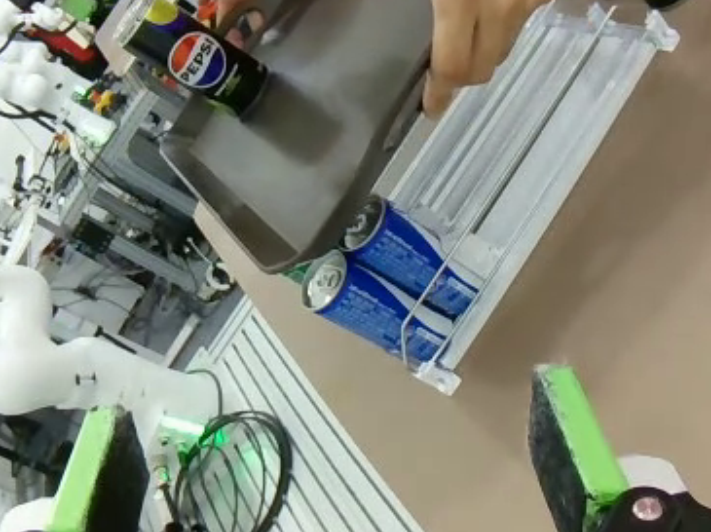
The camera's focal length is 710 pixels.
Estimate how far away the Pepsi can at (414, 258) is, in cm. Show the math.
Real span ≈ 4.8 cm
Edges: (395, 284), (431, 236)
Span in the image = √((431 − 395)² + (284 − 236)²) = 60 px
Distance from the camera = focal length × real span ÷ span in the image = 710 × 4.8 ÷ 60 = 56.8 cm
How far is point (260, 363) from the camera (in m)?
1.07
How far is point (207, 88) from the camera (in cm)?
61.3
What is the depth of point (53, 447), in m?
3.10
